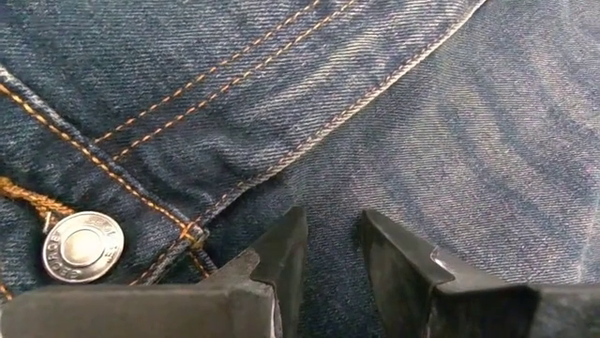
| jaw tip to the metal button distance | 3.0 in |
